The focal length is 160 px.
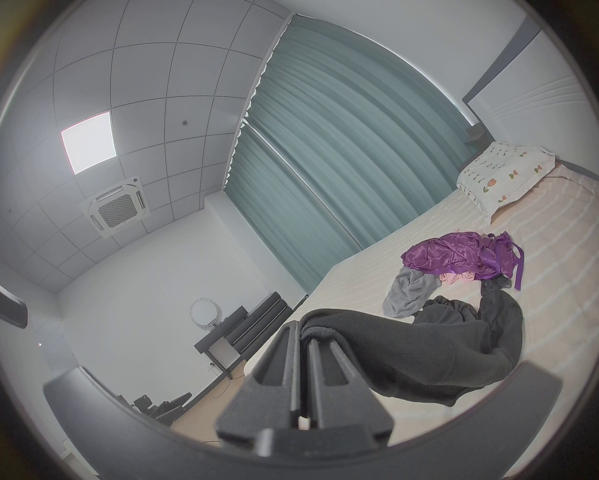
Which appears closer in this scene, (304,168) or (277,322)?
(304,168)

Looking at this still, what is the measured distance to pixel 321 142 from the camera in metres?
1.617

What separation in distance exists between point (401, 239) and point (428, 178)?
714 mm

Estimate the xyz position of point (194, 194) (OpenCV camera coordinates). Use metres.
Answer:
(-2.007, -0.868, 2.716)

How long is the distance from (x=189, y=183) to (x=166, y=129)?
115.8cm

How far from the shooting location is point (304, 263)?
108.69 inches

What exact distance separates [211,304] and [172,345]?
1002mm

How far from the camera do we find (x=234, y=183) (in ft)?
9.617

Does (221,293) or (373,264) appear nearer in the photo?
(373,264)

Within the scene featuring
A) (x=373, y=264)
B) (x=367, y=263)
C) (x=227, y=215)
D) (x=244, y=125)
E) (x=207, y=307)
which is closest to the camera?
(x=373, y=264)

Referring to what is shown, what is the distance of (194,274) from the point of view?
260.7 centimetres

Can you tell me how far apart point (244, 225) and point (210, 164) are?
132.2 cm

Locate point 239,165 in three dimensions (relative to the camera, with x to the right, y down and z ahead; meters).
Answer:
(-1.060, -1.321, 2.616)

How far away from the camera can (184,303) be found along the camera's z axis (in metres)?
2.308

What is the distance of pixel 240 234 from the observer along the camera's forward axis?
3.034 metres

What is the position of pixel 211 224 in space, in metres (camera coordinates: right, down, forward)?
(-1.869, -0.323, 3.163)

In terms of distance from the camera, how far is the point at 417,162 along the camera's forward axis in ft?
3.818

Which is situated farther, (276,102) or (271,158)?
(271,158)

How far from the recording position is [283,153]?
1971mm

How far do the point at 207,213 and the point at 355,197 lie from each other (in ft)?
9.876

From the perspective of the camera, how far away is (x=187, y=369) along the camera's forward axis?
6.031ft

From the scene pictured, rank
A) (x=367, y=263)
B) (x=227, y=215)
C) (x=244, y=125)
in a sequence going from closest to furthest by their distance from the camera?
(x=367, y=263) < (x=244, y=125) < (x=227, y=215)

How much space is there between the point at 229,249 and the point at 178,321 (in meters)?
1.626
